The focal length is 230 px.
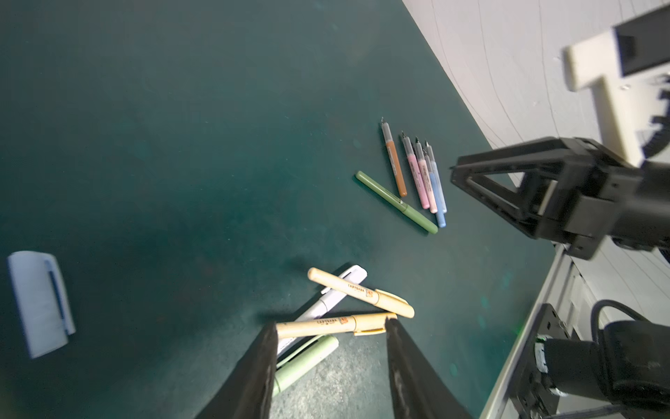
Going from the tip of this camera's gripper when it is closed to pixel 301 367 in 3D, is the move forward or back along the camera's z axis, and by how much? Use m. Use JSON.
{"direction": "forward", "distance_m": 0.094}

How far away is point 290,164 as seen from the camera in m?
0.264

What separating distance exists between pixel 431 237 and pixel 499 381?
0.607 feet

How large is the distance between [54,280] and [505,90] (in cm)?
74.0

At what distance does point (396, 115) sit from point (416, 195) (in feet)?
0.449

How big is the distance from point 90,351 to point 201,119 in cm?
18.5

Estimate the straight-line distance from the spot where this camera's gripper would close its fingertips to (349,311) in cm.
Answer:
15.2

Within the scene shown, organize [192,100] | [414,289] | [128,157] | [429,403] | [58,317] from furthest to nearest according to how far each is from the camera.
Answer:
[414,289]
[192,100]
[128,157]
[58,317]
[429,403]

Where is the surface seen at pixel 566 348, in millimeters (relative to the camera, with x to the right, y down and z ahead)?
(315, 185, 313)

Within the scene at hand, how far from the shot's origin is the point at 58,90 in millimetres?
184

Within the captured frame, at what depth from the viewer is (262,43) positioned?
30.9 centimetres

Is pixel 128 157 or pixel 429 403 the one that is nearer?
pixel 429 403

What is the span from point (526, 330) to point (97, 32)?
2.064 ft

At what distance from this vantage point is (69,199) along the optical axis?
6.51 inches

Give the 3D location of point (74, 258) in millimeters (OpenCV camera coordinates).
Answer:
(-171, 36, 156)

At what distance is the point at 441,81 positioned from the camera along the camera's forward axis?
52.8 centimetres

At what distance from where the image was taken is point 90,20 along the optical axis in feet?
0.703

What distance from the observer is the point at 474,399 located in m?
0.271

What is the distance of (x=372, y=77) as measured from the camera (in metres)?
0.405

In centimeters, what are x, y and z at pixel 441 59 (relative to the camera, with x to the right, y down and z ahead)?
(28.9, -34.5, 61.0)

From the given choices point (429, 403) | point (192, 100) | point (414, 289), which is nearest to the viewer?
point (429, 403)

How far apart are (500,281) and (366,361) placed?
0.281 metres

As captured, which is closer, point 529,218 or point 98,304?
point 98,304

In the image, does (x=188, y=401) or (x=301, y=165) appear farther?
(x=301, y=165)

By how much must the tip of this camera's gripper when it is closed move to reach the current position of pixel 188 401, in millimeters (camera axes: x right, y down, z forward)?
(-95, 76, 65)

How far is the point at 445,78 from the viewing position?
544 millimetres

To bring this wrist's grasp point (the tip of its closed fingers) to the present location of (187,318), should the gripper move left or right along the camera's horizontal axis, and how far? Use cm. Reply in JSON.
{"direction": "left", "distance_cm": 10.5}
